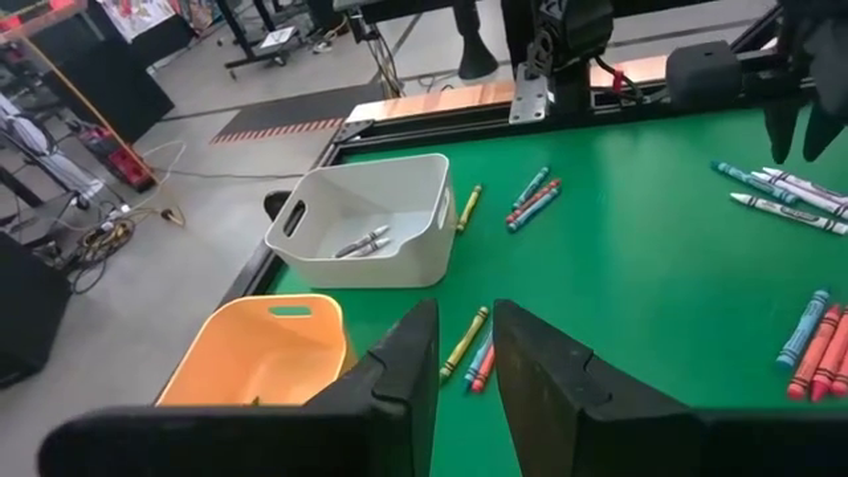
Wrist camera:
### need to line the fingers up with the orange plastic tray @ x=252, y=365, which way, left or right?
Left.

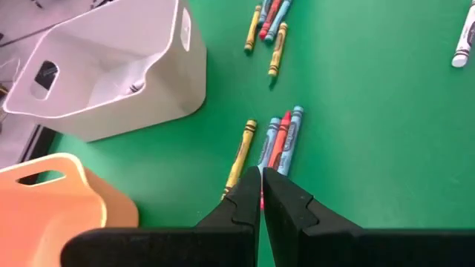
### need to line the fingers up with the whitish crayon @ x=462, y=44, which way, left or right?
Right.

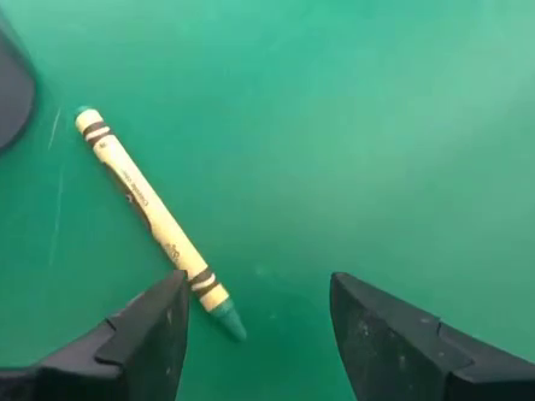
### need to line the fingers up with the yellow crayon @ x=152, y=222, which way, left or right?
Left.

